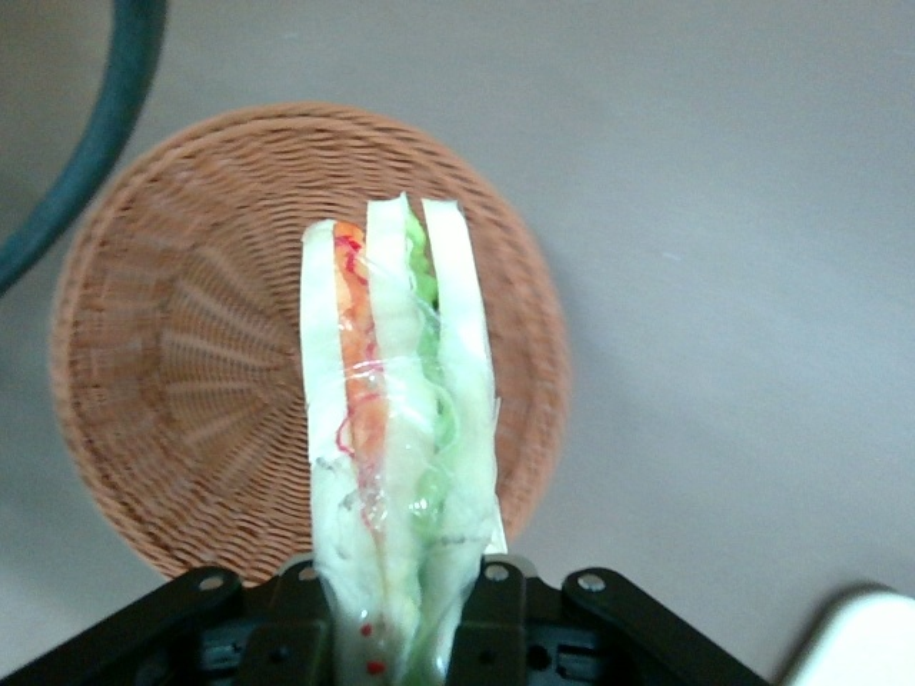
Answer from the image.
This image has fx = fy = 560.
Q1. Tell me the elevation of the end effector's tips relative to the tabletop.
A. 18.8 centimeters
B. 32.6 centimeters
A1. A

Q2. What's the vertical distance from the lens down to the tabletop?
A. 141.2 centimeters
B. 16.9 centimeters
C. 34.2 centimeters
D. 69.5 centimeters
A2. C

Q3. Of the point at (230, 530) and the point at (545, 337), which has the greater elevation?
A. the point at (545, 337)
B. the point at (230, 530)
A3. A

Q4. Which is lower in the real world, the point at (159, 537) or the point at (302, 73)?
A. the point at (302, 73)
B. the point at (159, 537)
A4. A

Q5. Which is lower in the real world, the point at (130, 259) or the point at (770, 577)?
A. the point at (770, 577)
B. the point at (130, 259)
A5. A

